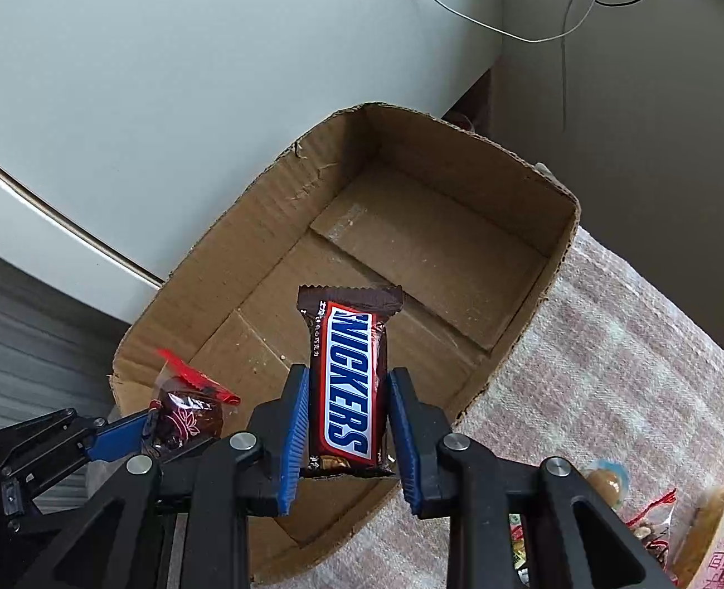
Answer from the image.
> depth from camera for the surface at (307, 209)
Approximately 9.5 in
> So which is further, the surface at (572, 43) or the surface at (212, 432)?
The surface at (572, 43)
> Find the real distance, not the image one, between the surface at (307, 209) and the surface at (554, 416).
Approximately 8.4 in
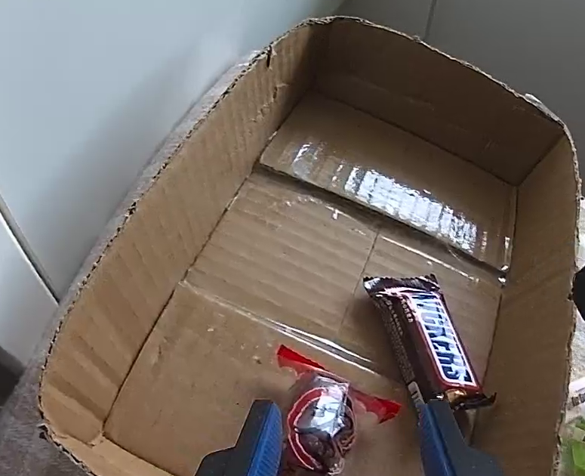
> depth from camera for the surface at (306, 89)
Approximately 11.2 in
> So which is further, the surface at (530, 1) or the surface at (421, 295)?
The surface at (530, 1)
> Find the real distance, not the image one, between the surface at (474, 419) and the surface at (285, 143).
Approximately 7.0 in
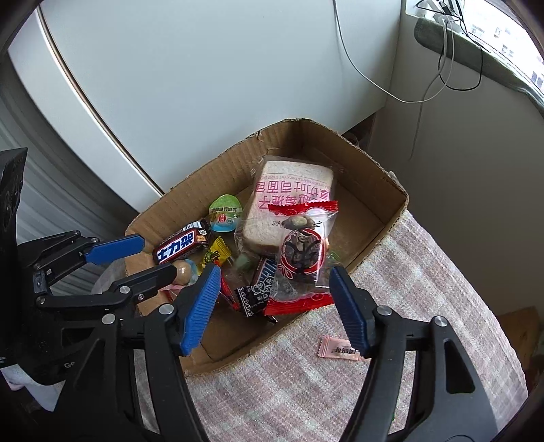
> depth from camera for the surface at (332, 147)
Approximately 8.9 in
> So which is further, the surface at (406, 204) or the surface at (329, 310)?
The surface at (329, 310)
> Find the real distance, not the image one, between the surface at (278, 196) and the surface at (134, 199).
Approximately 7.1 in
